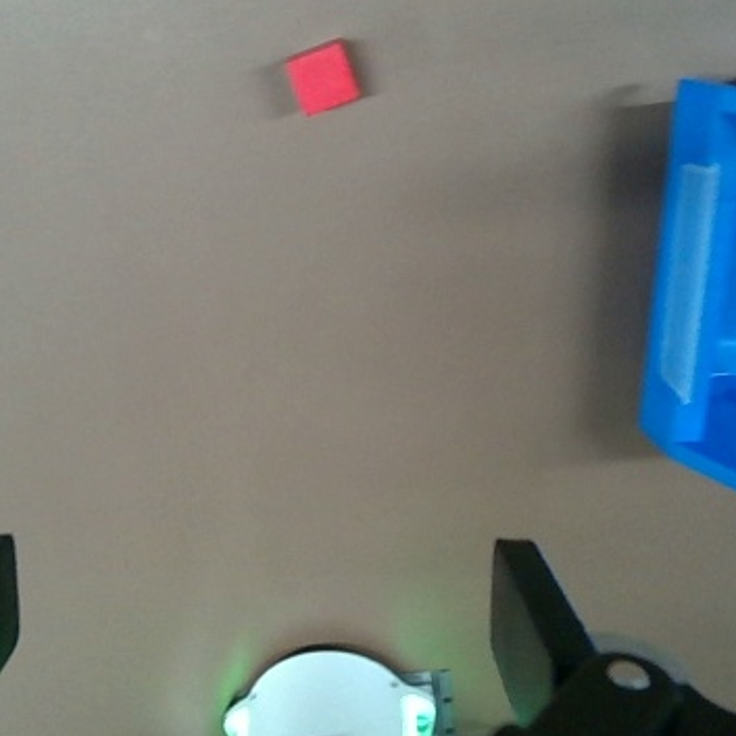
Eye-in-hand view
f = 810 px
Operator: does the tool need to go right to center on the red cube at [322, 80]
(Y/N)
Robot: Y
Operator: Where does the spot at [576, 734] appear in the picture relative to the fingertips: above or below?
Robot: below
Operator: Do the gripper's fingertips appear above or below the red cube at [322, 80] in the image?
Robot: below
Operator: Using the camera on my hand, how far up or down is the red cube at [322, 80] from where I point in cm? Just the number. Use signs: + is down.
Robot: -15.8
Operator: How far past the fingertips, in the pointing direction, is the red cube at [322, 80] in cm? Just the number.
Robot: 34.2
